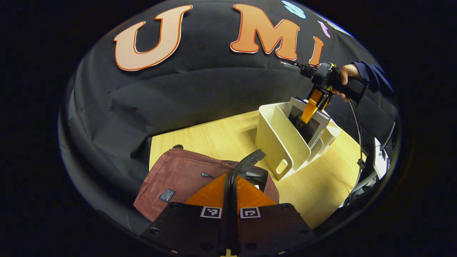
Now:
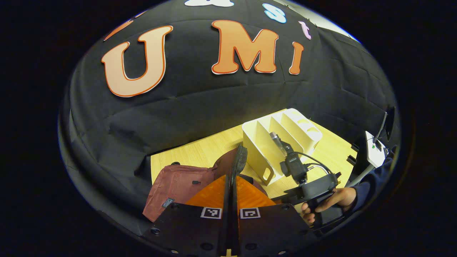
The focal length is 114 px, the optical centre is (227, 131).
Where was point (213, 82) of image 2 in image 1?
[231, 59]
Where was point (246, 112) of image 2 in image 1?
[262, 98]
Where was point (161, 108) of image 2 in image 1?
[169, 83]
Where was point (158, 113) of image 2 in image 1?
[165, 89]
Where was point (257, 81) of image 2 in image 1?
[276, 66]
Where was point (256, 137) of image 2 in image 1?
[274, 123]
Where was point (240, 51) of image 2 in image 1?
[262, 34]
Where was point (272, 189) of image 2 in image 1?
[284, 184]
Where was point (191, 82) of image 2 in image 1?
[207, 58]
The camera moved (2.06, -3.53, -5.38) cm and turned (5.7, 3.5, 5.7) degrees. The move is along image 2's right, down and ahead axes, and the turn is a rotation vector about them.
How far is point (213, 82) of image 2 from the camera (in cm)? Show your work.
Same point in image 1: (231, 59)
Lens distortion: too large to triangulate
Estimated depth ≈ 43.6 cm
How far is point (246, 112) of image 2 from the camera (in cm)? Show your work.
Same point in image 1: (262, 98)
Lens distortion: too large to triangulate
Estimated depth ≈ 67.3 cm
